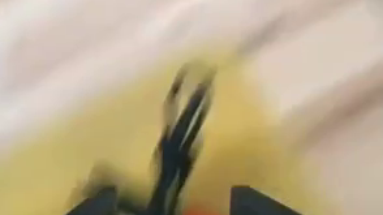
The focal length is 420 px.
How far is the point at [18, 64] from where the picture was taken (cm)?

29.2 cm or so.

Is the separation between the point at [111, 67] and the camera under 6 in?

No.

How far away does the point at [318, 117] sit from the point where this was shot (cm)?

It's 22.8 cm away.

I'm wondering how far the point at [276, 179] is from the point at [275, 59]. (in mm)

The distance is about 69 mm.

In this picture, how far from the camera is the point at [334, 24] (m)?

I'd estimate 0.247 m.

